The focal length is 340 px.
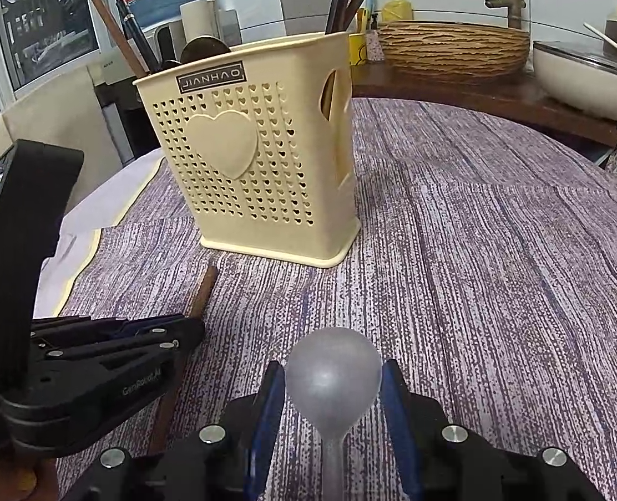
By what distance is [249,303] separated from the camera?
22.8 centimetres

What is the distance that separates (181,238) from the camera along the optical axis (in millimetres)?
309

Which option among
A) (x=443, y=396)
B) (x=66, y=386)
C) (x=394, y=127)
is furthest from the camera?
(x=394, y=127)

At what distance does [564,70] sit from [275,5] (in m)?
0.700

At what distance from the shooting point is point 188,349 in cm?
19.4

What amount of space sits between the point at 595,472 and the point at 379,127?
1.499 feet

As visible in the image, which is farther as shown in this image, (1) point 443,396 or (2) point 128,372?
(1) point 443,396

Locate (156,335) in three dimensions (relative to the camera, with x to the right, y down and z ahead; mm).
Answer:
(-78, 41, 157)

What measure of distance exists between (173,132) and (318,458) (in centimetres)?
22.3

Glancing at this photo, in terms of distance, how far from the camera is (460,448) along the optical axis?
0.062 metres

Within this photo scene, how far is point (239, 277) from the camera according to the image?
255 millimetres

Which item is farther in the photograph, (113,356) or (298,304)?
(298,304)

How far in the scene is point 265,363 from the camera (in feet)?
0.618

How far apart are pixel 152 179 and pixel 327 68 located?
14.38 inches

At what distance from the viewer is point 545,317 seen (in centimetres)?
17.7

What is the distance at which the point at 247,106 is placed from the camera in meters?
0.183

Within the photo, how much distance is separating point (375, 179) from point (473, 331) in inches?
7.33

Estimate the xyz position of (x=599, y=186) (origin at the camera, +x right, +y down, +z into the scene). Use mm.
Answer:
(329, -85, 281)

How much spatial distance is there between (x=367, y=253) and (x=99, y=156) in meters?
1.009

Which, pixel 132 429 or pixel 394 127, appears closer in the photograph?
pixel 132 429

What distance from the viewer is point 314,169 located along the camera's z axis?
0.652 ft

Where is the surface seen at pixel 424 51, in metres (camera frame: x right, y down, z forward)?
(0.236, -0.434, 0.612)

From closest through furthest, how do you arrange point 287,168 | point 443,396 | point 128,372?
1. point 128,372
2. point 443,396
3. point 287,168
